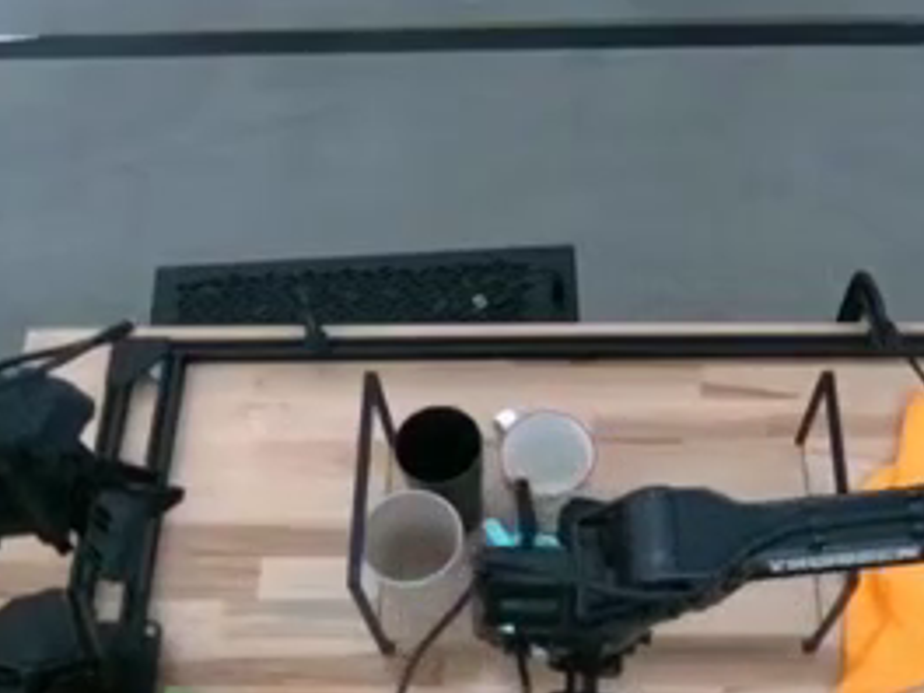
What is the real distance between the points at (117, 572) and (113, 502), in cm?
4.5
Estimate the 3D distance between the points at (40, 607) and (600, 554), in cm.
49.9
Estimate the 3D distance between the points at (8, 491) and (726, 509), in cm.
45.8
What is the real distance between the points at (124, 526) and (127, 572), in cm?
3.5
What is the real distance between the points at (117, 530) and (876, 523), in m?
0.47
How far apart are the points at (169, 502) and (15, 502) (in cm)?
11.6
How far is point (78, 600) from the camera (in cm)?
94.0
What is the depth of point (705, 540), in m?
0.67
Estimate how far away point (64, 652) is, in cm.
90.0
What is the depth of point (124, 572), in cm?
72.5
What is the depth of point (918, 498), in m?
0.67
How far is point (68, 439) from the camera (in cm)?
73.1
